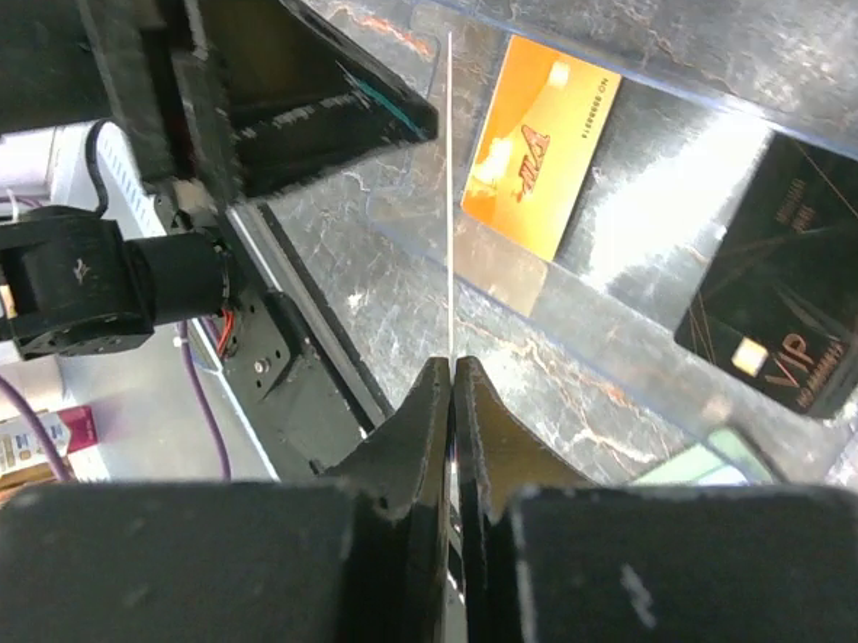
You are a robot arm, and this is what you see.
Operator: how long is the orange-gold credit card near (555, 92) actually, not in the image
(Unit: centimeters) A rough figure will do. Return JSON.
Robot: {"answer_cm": 8}
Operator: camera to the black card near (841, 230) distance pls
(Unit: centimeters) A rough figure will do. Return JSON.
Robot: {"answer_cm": 21}
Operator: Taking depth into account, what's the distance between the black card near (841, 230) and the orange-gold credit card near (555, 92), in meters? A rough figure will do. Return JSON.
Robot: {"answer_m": 0.13}
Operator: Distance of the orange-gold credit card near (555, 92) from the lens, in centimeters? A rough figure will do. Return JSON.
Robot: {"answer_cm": 27}
